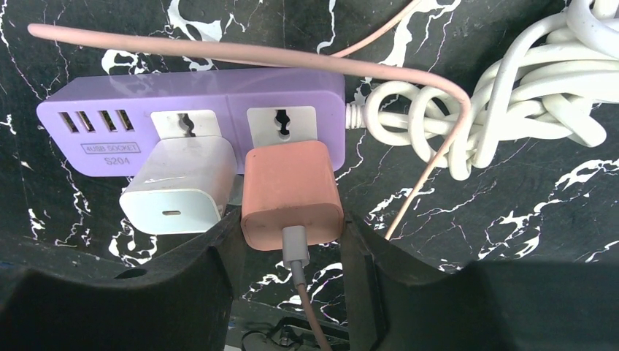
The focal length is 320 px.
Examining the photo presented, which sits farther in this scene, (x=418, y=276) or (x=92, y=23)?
(x=92, y=23)

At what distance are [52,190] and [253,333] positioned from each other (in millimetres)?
257

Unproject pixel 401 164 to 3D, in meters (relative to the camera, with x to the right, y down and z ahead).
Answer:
(0.059, -0.009, 0.206)

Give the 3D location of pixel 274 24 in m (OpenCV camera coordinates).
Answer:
(-0.018, -0.076, 0.156)

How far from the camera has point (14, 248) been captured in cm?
29.4

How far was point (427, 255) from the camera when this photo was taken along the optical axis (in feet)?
0.871

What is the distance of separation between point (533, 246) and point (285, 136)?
224mm

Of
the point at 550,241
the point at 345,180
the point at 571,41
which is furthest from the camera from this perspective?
the point at 550,241

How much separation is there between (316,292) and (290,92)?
0.226 m

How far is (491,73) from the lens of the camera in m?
0.153

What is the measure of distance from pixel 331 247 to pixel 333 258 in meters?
0.016

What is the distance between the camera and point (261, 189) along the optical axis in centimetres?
13.5

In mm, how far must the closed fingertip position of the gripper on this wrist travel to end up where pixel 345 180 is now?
78

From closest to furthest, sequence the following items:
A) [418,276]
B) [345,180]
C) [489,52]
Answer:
1. [418,276]
2. [489,52]
3. [345,180]

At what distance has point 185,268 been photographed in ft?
0.256

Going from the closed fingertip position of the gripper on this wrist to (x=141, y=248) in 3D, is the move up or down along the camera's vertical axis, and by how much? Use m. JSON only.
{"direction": "down", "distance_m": 0.046}

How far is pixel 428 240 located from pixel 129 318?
9.43 inches

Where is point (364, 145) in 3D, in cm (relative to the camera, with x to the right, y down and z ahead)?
(3.4, -2.1, 19.9)

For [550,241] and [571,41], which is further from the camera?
[550,241]

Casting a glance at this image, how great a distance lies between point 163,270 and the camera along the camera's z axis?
0.251ft

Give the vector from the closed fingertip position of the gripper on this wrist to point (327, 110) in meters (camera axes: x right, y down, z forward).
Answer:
(0.016, -0.050, 0.002)

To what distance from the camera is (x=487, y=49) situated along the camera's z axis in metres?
0.158

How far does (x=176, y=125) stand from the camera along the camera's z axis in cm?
16.1

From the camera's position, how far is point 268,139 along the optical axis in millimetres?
163

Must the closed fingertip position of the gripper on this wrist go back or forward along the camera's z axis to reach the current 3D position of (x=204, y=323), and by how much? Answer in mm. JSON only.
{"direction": "back", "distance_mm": 66}

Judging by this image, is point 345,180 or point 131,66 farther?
point 345,180

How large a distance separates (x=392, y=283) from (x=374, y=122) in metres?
0.113
